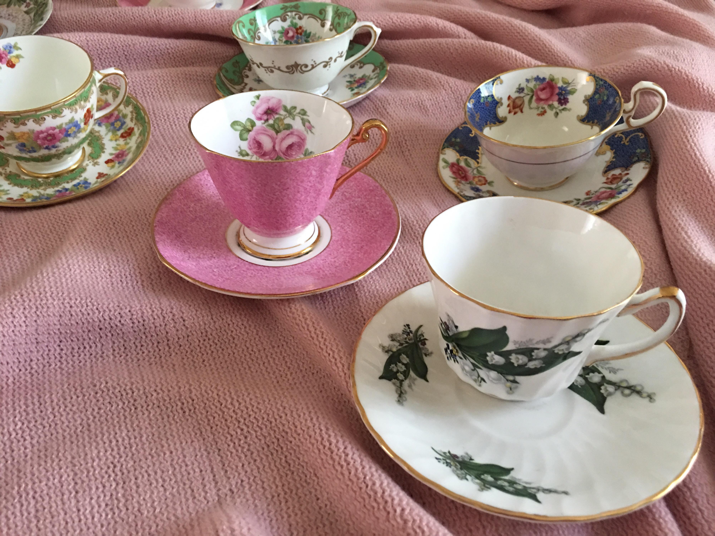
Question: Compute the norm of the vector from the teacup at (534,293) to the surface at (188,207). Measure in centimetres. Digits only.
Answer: 19.9

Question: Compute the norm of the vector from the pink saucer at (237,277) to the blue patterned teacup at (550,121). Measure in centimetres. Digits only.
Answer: 23.9

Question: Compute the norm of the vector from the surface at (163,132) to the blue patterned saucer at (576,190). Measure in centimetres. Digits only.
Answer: 26.7

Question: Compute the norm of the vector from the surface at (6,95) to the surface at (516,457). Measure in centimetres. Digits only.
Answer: 40.8

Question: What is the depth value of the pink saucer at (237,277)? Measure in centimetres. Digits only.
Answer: 45.7

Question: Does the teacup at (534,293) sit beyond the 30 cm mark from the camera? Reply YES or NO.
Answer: YES

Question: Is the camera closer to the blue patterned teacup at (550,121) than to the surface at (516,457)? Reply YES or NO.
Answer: NO

